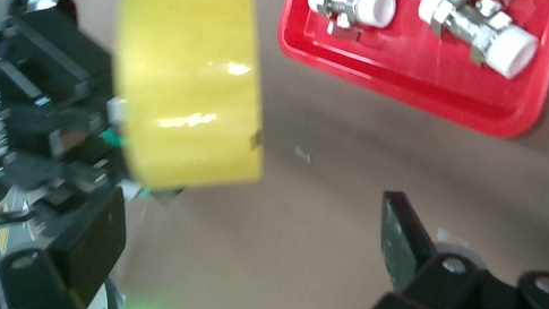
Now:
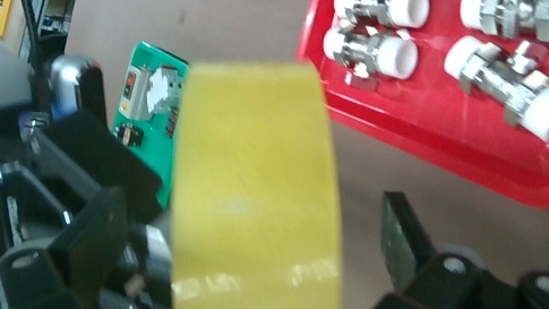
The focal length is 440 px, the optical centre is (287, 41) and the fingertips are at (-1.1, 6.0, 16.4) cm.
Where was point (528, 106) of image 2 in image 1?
[490, 45]
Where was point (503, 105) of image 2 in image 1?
[469, 46]
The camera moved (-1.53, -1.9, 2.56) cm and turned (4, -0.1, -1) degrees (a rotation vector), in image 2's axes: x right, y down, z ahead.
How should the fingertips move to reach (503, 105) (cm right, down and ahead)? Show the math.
In image 1: (469, 46)
Lens distortion: small
With the camera's turn undone = (469, 46) rotated by (-4, 0.1, 1) degrees = (470, 80)
Disparity in x = 470 - 503 = -33 px
Pixels from centre = 470 - 287 = 183 px
Depth = (focal length * move right - pixels from centre * move ahead) / disparity = (440 * (-1.53) - 183 * 2.56) / (-33) = (-673.2 - 468.48) / (-33) = -1141.68 / (-33) = 34.6 cm
Right of the camera: about 17.1 cm
Down from the camera: about 5.1 cm
From the fingertips = (right, down, depth) - fingertips = (17.1, 5.1, 34.6) - (-1.1, 6.0, 16.4) = (18.2, -0.9, 18.2) cm
Is that point where the fingertips would close? no
